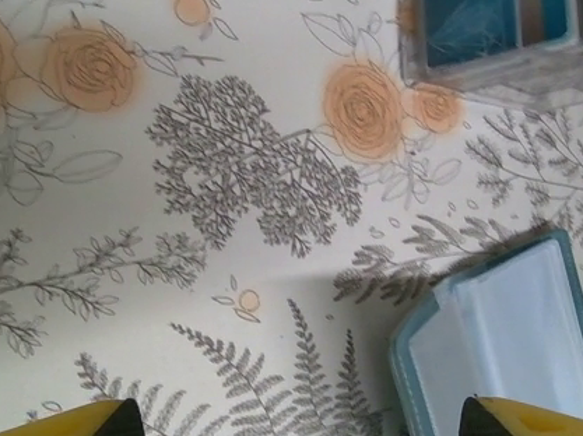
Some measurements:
In a list sorted by increasing x-coordinate, would an object exactly at the image centre come after or before the holder seen at 538,62?

Before.

With x increasing rightward, is the step dx from the holder seen at 538,62 to the image centre positive?

No.

